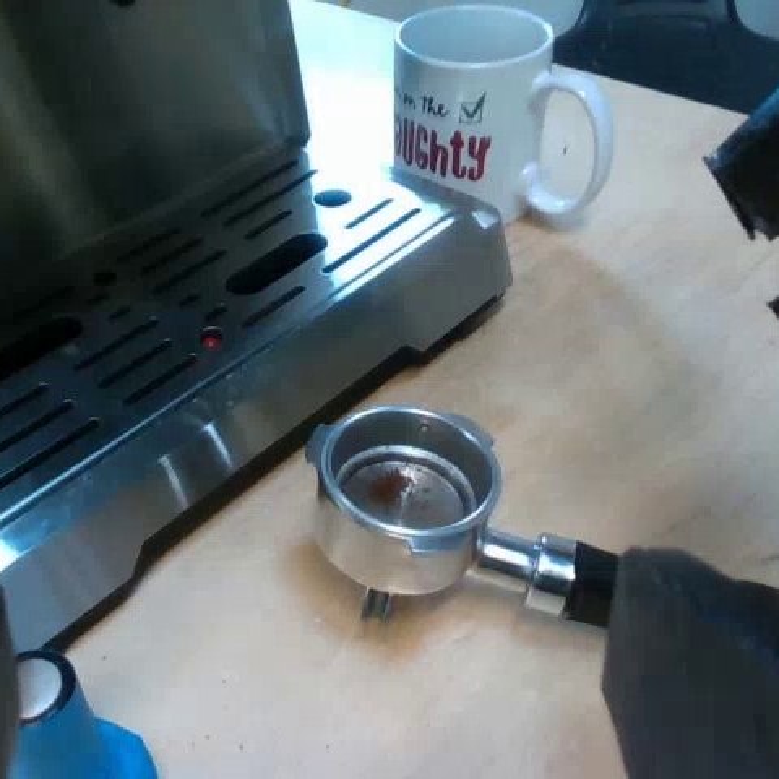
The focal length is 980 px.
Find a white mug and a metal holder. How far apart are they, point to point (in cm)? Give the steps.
White mug: pixel (468, 106), depth ≈ 49.4 cm
Metal holder: pixel (403, 487), depth ≈ 34.1 cm
Difference in the image plane ≈ 18.6 cm
Depth difference = 49.4 − 34.1 = 15.3 cm
Distance = √(difference in the image plane² + depth difference²) = √(18.6² + 15.3²) = 24.1 cm
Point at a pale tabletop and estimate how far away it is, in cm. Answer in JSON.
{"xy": [662, 375], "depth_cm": 44.5}
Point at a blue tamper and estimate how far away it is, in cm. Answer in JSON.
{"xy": [70, 723], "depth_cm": 26.1}
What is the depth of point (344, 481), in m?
0.34
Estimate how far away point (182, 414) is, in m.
0.36
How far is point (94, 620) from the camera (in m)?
0.36
